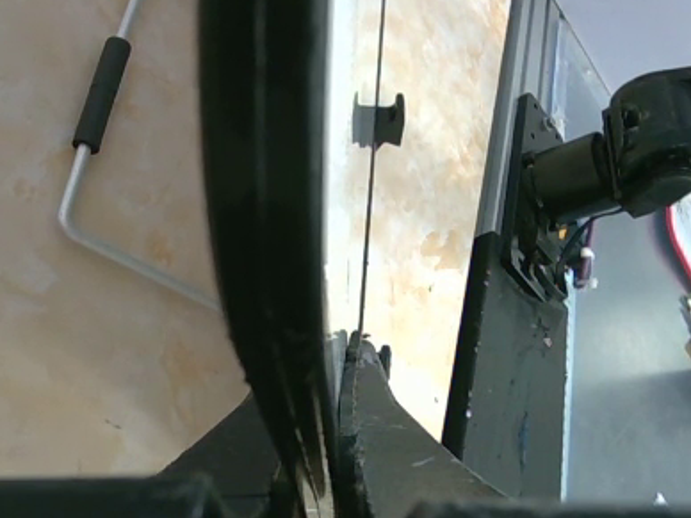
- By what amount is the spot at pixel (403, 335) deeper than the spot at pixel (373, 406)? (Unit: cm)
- 29.4 centimetres.
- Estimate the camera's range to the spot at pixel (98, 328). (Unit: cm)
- 24.8 centimetres.
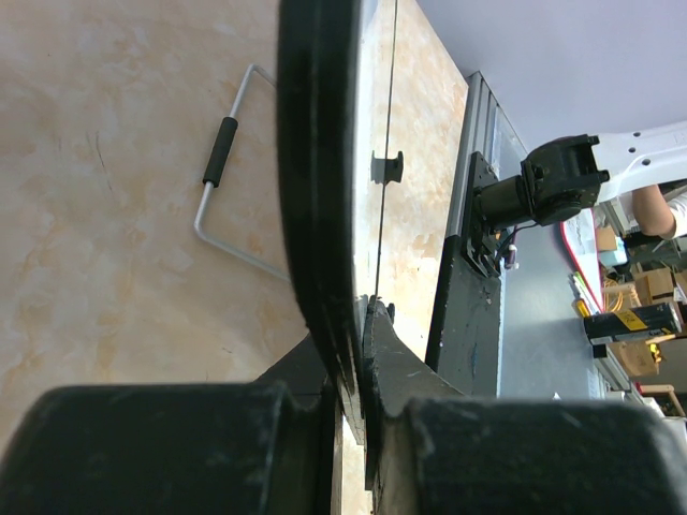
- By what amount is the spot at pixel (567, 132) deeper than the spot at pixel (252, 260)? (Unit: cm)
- 52.3 centimetres.
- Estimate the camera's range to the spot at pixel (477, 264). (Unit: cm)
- 51.2 centimetres.
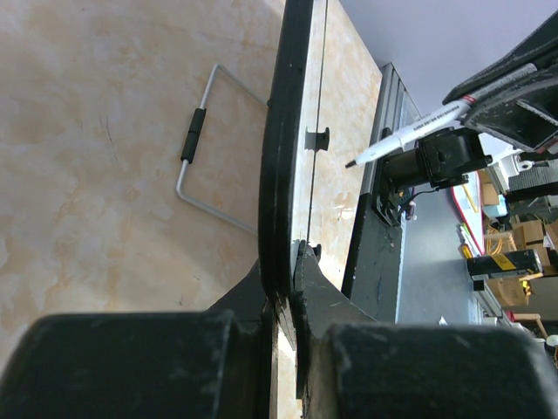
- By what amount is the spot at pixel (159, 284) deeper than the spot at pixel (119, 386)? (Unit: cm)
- 22.0 centimetres.
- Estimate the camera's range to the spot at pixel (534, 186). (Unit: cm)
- 358.7 centimetres.
